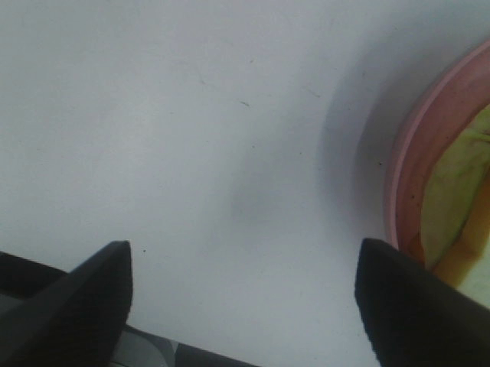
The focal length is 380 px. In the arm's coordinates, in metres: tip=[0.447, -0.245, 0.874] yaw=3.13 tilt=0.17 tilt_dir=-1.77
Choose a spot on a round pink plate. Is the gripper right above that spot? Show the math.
Round pink plate: pixel (400, 165)
Going straight down, the gripper lands at: (234, 180)
Error right in the picture ≈ 0.089 m
Error up in the picture ≈ 0.016 m
Picture right, in the arm's axes = (cos(yaw), sin(yaw)) = (cos(3.13), sin(3.13)) = (-1.000, 0.012)
Picture up, in the arm's axes = (-sin(yaw), cos(yaw)) = (-0.012, -1.000)
Move = error right * picture right + error up * picture up = 0.089 * (-1.000, 0.012) + 0.016 * (-0.012, -1.000) = (-0.089, -0.015) m
New position = tip + move = (0.447, -0.245) + (-0.089, -0.015) = (0.358, -0.260) m
Distance to move = sqrt((-0.089)^2 + (-0.015)^2) = 0.090 m
Lined up (within 0.02 m)? 0.090 >= 0.02, so no
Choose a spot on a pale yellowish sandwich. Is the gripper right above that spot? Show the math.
Pale yellowish sandwich: pixel (451, 191)
Going straight down, the gripper lands at: (234, 180)
Error right in the picture ≈ 0.122 m
Error up in the picture ≈ -0.001 m
Picture right, in the arm's axes = (cos(yaw), sin(yaw)) = (cos(3.13), sin(3.13)) = (-1.000, 0.012)
Picture up, in the arm's axes = (-sin(yaw), cos(yaw)) = (-0.012, -1.000)
Move = error right * picture right + error up * picture up = 0.122 * (-1.000, 0.012) + (-0.001) * (-0.012, -1.000) = (-0.122, 0.002) m
New position = tip + move = (0.447, -0.245) + (-0.122, 0.002) = (0.325, -0.243) m
Distance to move = sqrt((-0.122)^2 + 0.002^2) = 0.122 m
Lined up (within 0.02 m)? 0.122 >= 0.02, so no
